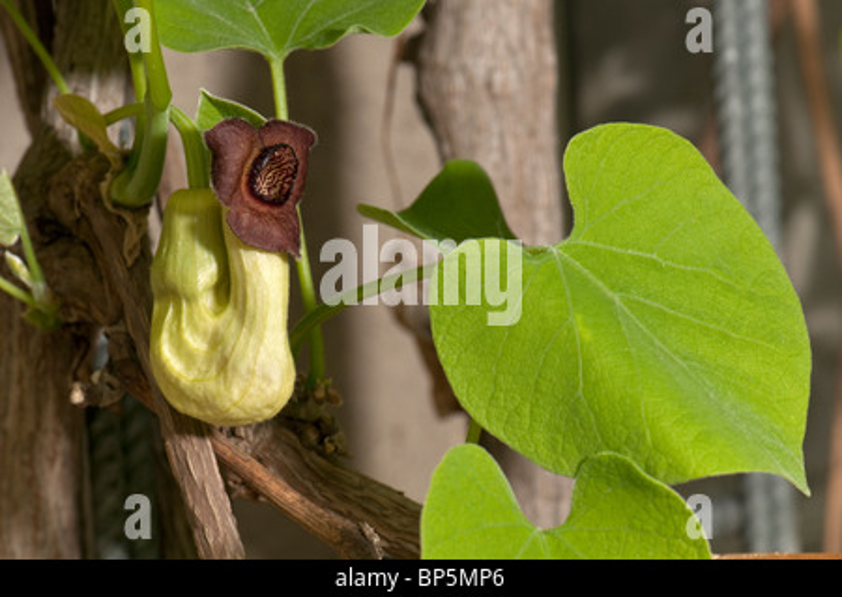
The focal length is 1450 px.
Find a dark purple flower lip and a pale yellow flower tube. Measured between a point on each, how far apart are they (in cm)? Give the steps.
Dark purple flower lip: pixel (261, 180), depth: about 23.3 cm
Pale yellow flower tube: pixel (217, 317), depth: about 23.6 cm
Difference in the image plane: about 2.3 cm
Depth difference = 23.6 - 23.3 = 0.3 cm
Straight-line distance = sqrt(difference in the image plane^2 + depth difference^2) = sqrt(2.3^2 + 0.3^2) = 2.3 cm
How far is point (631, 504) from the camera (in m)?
0.232
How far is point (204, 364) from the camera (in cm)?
23.3
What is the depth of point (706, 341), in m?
0.245
